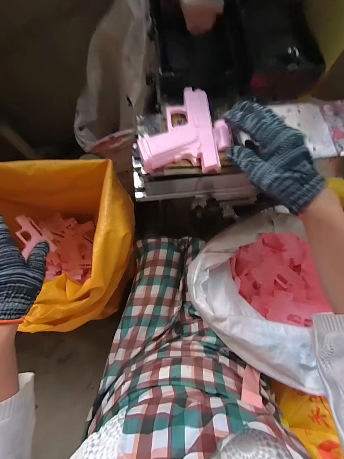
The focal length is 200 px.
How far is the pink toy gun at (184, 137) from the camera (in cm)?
29.6
